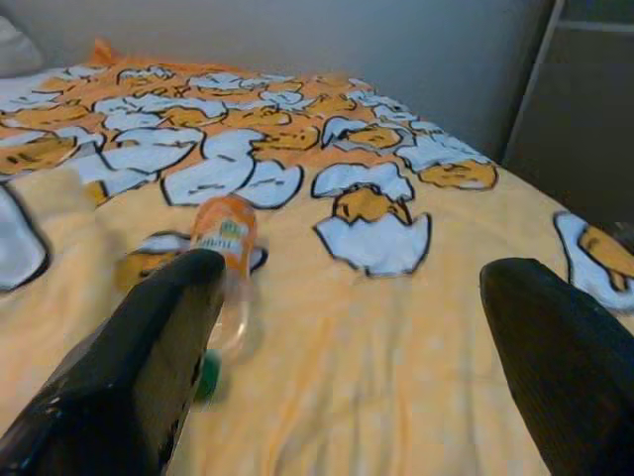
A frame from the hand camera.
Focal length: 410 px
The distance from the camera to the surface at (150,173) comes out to 51 centimetres.
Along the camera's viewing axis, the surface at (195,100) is 85 centimetres out.
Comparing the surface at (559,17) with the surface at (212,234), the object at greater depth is the surface at (559,17).
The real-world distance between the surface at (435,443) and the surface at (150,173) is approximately 44 centimetres.
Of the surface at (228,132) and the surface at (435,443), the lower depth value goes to the surface at (435,443).
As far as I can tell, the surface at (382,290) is 34 centimetres from the camera.
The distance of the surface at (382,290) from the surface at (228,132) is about 44 centimetres.
